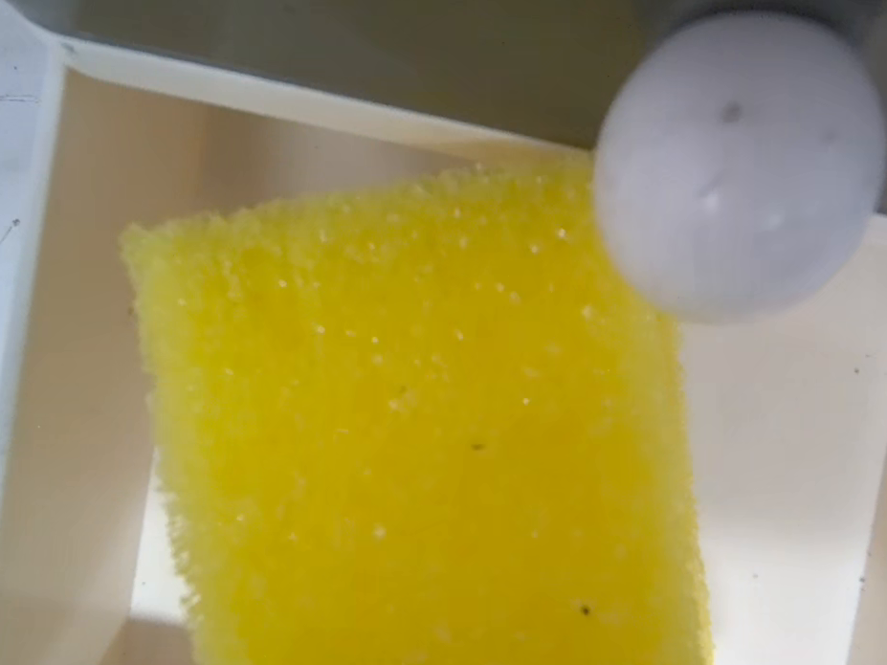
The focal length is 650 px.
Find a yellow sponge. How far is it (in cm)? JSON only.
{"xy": [434, 507], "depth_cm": 8.0}
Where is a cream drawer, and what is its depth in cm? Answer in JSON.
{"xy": [57, 457], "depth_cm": 12.0}
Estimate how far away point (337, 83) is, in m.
0.089
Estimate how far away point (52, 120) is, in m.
0.103
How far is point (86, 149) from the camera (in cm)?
11.1
